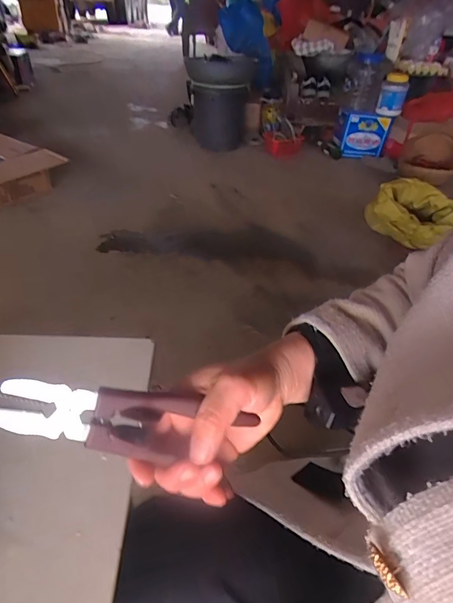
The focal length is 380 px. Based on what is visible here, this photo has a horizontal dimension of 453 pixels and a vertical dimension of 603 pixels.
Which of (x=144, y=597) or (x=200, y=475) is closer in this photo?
(x=200, y=475)

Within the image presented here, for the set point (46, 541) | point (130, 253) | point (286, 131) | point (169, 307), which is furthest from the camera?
point (286, 131)

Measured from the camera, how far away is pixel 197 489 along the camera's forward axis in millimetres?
261

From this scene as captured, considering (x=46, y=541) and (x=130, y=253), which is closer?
(x=46, y=541)

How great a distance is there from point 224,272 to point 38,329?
0.77m

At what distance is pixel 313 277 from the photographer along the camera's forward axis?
159.9 cm

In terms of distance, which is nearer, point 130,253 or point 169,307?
point 169,307

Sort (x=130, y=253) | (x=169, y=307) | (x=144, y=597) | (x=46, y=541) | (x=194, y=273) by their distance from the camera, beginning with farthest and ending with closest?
1. (x=130, y=253)
2. (x=194, y=273)
3. (x=169, y=307)
4. (x=144, y=597)
5. (x=46, y=541)

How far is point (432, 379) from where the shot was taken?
200 mm

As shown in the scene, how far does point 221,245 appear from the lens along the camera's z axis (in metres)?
2.10

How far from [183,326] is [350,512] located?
965 mm

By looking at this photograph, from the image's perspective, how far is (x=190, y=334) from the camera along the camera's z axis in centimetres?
126.7

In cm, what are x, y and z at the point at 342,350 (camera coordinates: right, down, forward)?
(9.7, 4.2, 32.7)

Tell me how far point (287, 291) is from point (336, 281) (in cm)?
23.3

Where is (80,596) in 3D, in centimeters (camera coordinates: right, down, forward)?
(-10.2, 20.7, 26.3)

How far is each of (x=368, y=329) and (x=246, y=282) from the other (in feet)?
3.86

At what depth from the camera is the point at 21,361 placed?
43.0cm

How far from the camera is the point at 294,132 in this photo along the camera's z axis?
2.71 m

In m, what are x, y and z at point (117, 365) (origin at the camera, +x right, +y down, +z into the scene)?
(-0.132, 0.078, 0.460)

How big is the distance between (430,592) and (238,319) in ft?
3.96

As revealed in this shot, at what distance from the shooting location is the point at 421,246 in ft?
5.51

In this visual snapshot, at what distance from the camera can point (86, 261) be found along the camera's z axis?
1599 mm

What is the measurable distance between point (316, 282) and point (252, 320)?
38.2 centimetres
